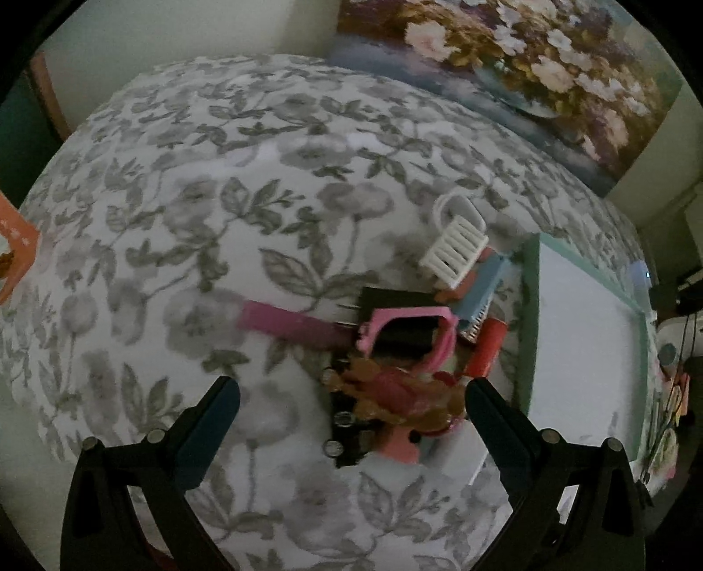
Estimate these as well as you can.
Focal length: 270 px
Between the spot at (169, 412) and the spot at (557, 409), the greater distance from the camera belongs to the spot at (557, 409).
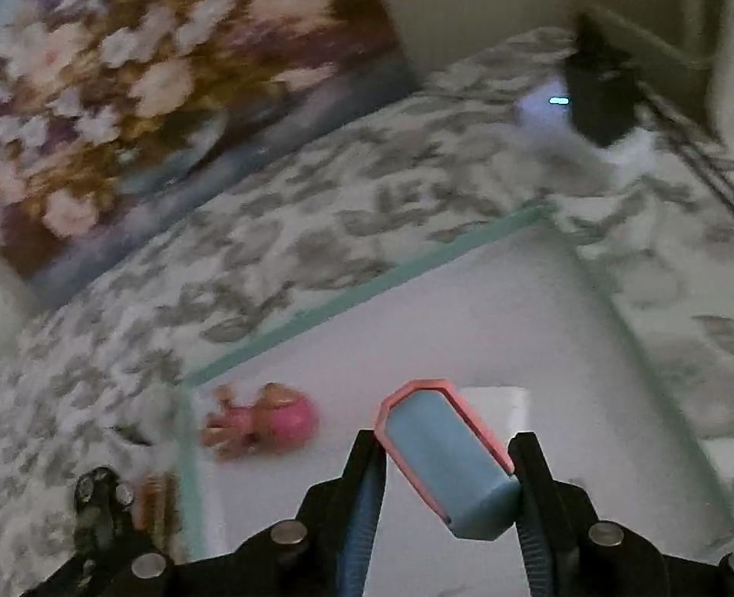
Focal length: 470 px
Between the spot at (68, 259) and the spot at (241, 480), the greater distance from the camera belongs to the spot at (68, 259).
